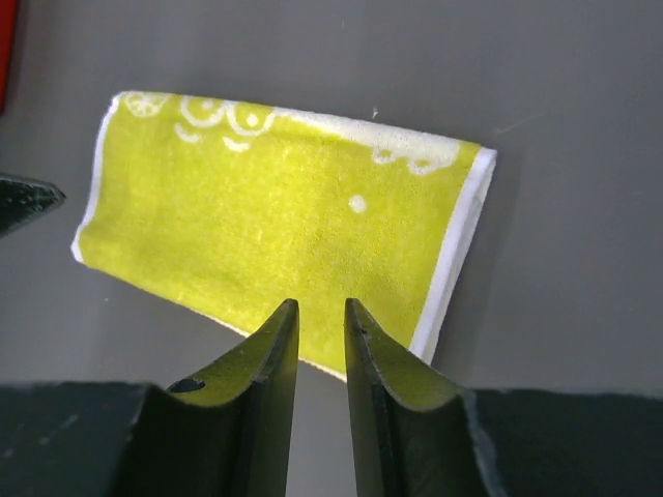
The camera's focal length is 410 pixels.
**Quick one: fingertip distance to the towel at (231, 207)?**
About 4.4 in.

